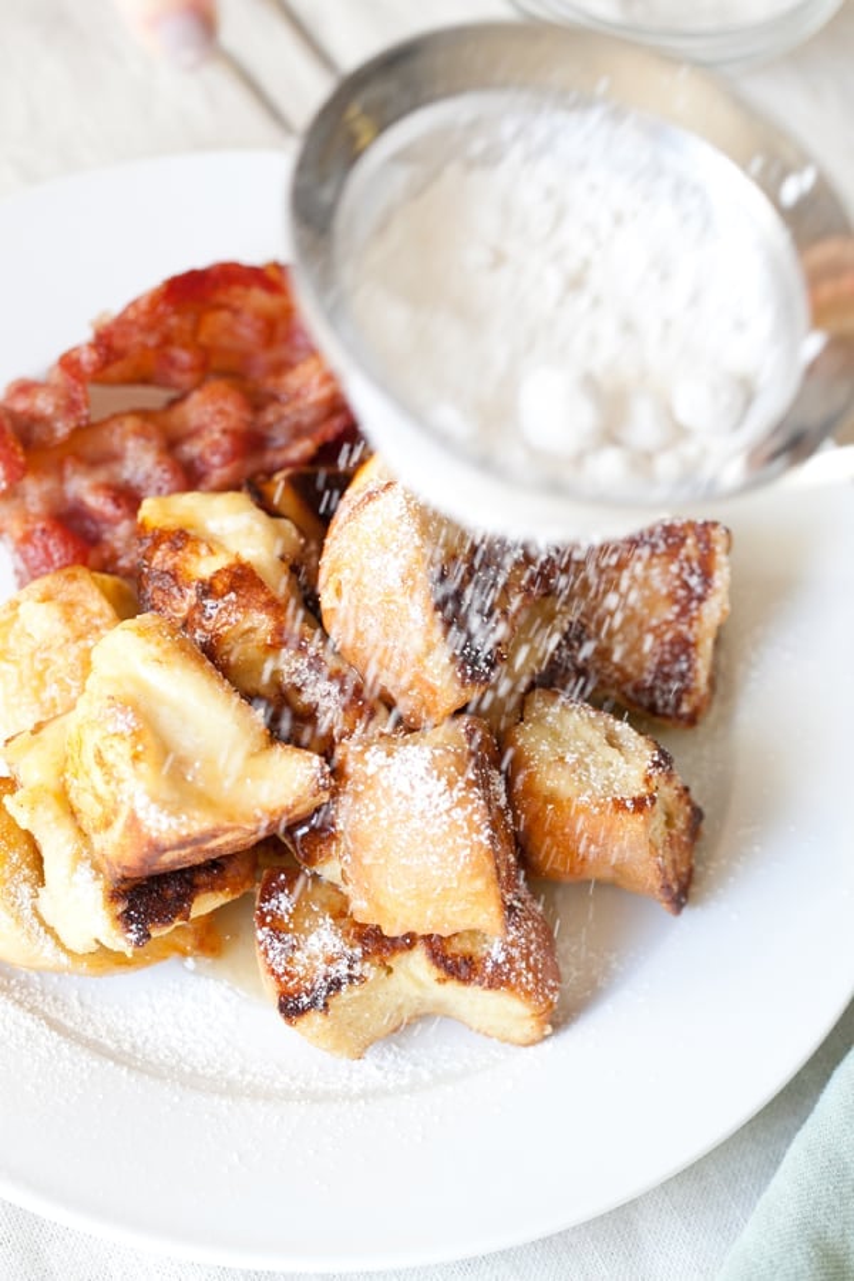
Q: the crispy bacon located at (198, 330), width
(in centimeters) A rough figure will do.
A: approximately 3 centimeters
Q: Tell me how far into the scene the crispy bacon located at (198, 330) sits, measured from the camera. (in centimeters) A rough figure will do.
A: approximately 61 centimeters
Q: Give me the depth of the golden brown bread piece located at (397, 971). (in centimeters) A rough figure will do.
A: approximately 52 centimeters
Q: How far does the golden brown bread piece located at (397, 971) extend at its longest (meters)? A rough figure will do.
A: approximately 0.07 meters
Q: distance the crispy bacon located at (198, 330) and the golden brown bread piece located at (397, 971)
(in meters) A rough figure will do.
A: approximately 0.19 meters
